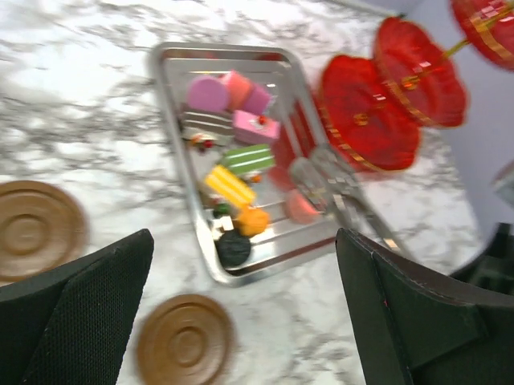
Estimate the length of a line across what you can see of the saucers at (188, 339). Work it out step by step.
Physical size ≈ 10.5 cm
Endpoints: (137, 339), (234, 339)
Size in pixels = 234 − 137 = 97 px
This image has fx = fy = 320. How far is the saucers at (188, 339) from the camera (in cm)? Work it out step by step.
Distance = focal length × physical size ÷ size in pixels = 320 × 10.5 ÷ 97 = 34.6 cm
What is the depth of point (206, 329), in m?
0.350
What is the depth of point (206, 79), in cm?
39.7
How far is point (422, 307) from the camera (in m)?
0.073
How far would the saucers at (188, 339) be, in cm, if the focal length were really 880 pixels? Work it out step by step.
Distance = focal length × physical size ÷ size in pixels = 880 × 10.5 ÷ 97 = 95.3 cm
